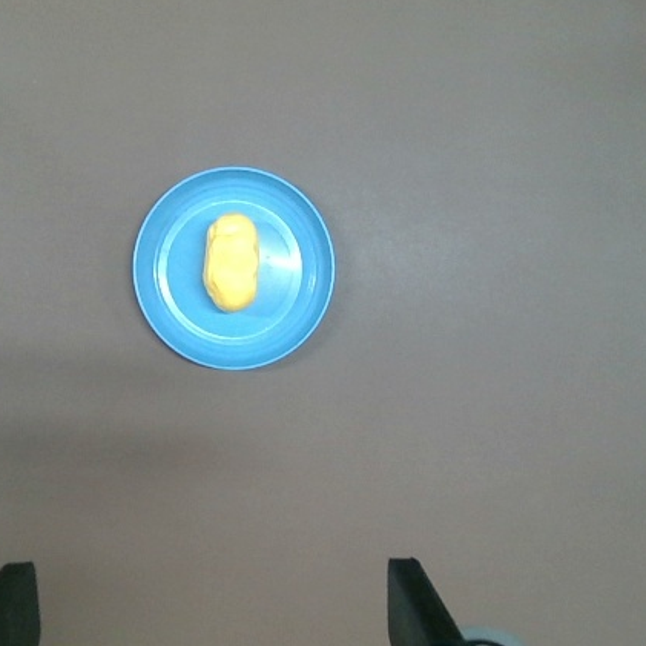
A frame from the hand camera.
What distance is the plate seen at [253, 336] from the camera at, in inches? Approximately 24 inches.
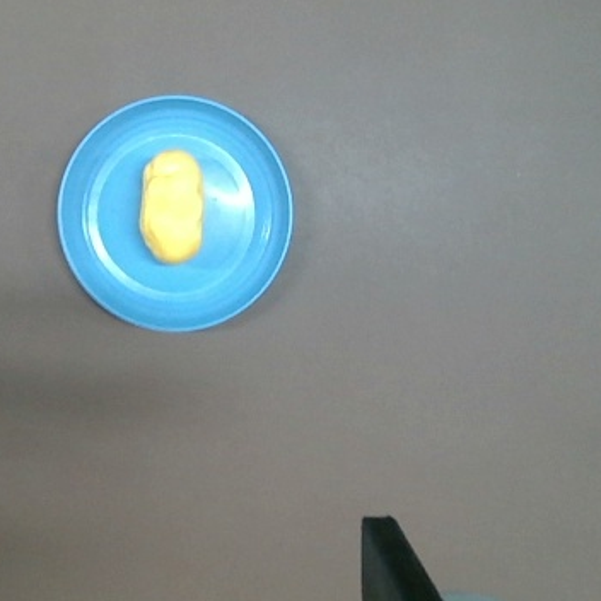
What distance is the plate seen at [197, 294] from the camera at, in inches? Approximately 23 inches.
